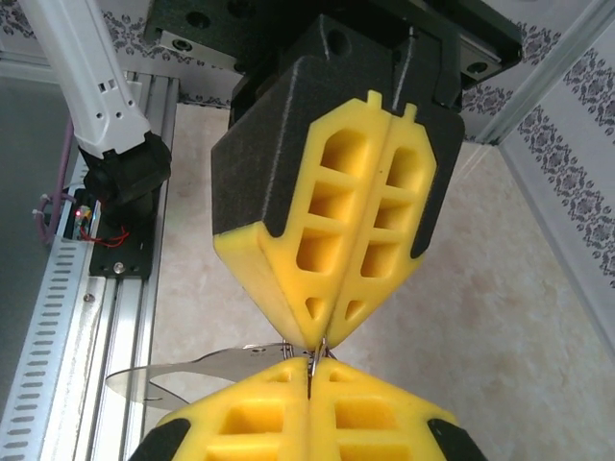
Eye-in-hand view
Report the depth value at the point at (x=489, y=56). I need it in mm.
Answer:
115 mm
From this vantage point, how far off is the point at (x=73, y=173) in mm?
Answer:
537 mm
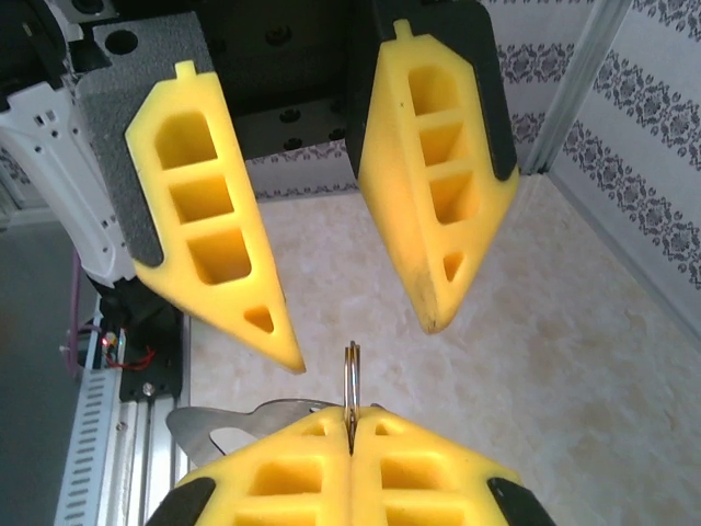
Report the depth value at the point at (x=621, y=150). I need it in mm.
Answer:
752 mm
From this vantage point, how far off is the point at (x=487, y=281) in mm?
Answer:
685 mm
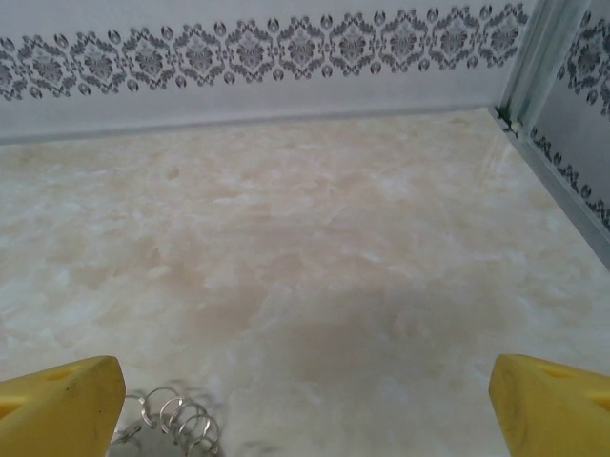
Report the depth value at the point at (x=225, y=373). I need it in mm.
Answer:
250 mm
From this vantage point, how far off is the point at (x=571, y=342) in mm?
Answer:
254 mm
